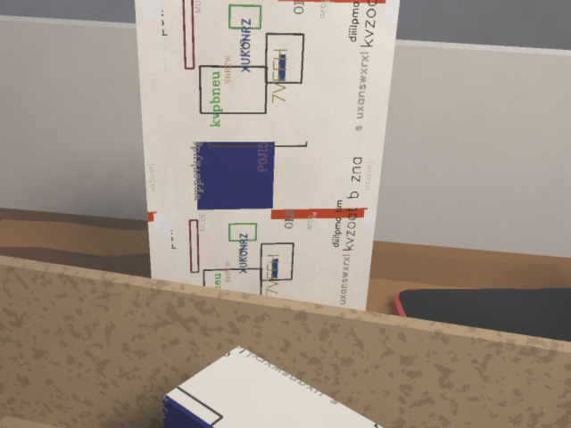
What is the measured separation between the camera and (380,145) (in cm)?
23.4

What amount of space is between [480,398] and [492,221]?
13.06 inches

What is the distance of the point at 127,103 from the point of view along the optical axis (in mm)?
514

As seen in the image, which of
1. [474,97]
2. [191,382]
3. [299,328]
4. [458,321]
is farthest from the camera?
[474,97]

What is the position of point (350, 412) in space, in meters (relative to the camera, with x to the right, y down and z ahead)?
(0.016, 0.049, 0.163)

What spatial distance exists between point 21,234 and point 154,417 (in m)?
0.206

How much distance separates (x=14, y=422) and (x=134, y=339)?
7.2 cm

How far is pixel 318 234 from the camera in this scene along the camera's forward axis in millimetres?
247

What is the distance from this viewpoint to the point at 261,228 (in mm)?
243

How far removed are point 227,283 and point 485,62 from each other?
30.5 centimetres

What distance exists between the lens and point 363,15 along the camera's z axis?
21.3 centimetres

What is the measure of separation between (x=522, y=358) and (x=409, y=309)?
0.132 metres

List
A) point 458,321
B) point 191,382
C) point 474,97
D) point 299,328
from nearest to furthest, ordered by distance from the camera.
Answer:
point 191,382
point 299,328
point 458,321
point 474,97

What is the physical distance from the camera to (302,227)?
0.245 meters

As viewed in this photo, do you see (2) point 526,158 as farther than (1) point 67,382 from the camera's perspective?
Yes

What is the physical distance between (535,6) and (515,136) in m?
3.260

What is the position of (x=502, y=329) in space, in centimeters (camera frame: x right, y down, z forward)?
(10.6, 5.6, 32.0)

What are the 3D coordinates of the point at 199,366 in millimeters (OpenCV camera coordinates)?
(-30, 53, 230)

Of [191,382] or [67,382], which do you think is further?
[67,382]

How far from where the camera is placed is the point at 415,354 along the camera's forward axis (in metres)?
0.209

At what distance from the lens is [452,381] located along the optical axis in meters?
0.210

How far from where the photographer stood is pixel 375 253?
0.400 m
